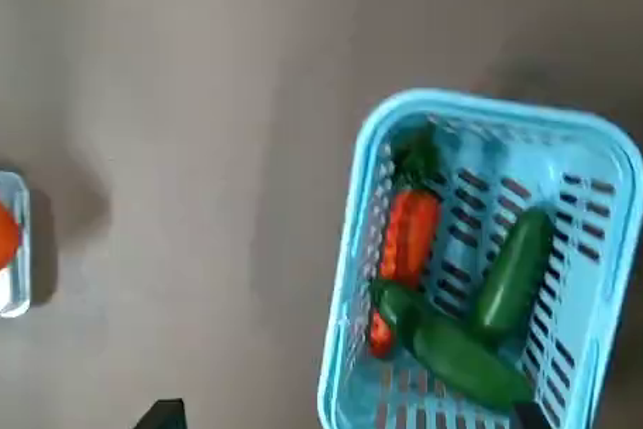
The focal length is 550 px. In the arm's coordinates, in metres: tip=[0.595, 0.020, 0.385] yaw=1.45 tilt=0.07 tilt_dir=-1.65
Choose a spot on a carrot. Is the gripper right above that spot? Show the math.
Carrot: at (406, 243)
Where the gripper would land: (398, 229)
Gap right in the image: about 0.008 m
Gap up in the image: about -0.012 m
Image right, in the arm's axes = (cos(yaw), sin(yaw)) = (cos(1.45), sin(1.45)) = (0.121, 0.993)
Image up, in the arm's axes = (-sin(yaw), cos(yaw)) = (-0.993, 0.121)
Move = gap right * image right + gap up * image up = 0.008 * (0.121, 0.993) + (-0.012) * (-0.993, 0.121) = (0.013, 0.006) m
Target = tip + move = (0.595, 0.020) + (0.013, 0.006) = (0.608, 0.026) m
Length of the move = sqrt(0.013^2 + 0.006^2) = 0.014 m
Lined up (within 0.02 m)? 0.014 < 0.02, so yes
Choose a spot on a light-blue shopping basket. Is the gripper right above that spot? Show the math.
Light-blue shopping basket: at (351, 281)
Where the gripper would land: (398, 229)
Gap right in the image: about -0.030 m
Gap up in the image: about -0.024 m
Image right, in the arm's axes = (cos(yaw), sin(yaw)) = (cos(1.45), sin(1.45)) = (0.121, 0.993)
Image up, in the arm's axes = (-sin(yaw), cos(yaw)) = (-0.993, 0.121)
Move = gap right * image right + gap up * image up = -0.030 * (0.121, 0.993) + (-0.024) * (-0.993, 0.121) = (0.020, -0.033) m
Target = tip + move = (0.595, 0.020) + (0.020, -0.033) = (0.615, -0.013) m
Length of the move = sqrt(0.020^2 + (-0.033)^2) = 0.039 m
Lined up (within 0.02 m)? 0.039 >= 0.02, so no
